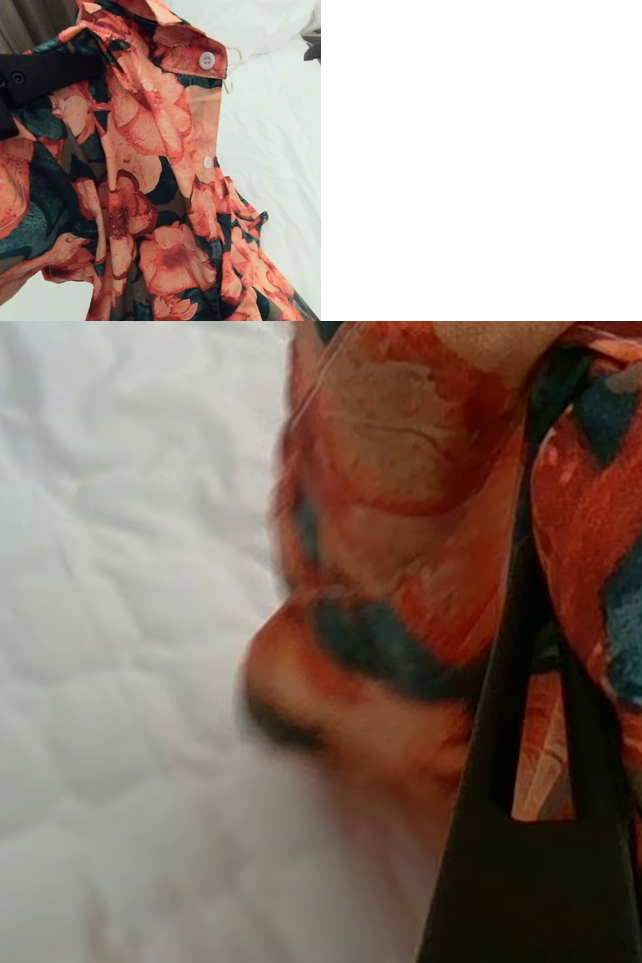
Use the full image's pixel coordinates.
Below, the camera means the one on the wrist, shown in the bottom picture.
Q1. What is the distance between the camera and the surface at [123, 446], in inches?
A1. Approximately 23.3 in.

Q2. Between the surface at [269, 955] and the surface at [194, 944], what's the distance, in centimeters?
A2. It's about 3.3 cm.

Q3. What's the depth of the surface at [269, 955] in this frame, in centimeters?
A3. 44.5 cm, roughly.

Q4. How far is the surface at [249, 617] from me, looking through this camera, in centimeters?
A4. It's 53.6 cm away.

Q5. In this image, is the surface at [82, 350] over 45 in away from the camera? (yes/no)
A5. no

